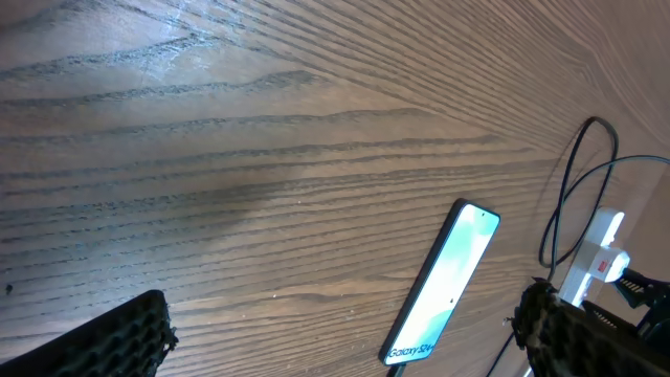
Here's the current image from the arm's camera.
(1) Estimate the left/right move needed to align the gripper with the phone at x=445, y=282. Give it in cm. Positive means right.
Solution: +9.5
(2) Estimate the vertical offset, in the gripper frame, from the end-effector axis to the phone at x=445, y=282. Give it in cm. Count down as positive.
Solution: +13.0
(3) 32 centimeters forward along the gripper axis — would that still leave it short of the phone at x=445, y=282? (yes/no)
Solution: No
